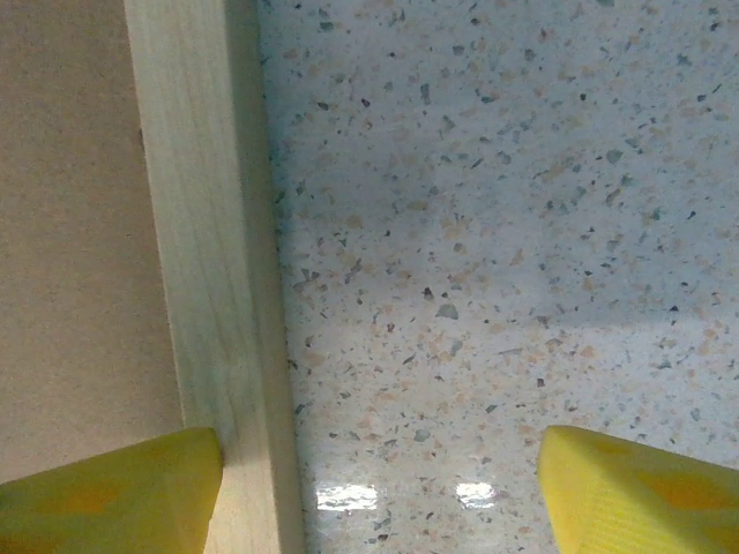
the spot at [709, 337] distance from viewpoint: 118 mm.
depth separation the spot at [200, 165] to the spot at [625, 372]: 33 mm.
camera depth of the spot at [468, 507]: 127 mm.
